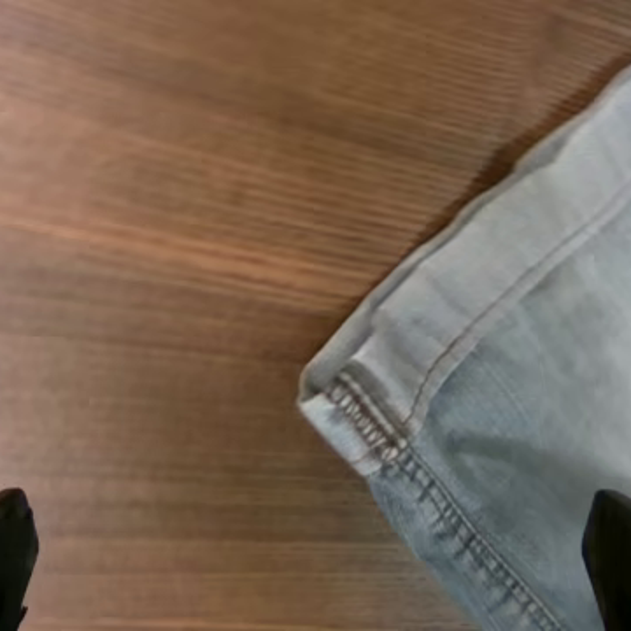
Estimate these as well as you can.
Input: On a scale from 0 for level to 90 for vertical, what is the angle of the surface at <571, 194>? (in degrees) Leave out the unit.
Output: 1
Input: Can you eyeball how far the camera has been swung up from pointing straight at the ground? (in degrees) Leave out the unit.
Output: 21
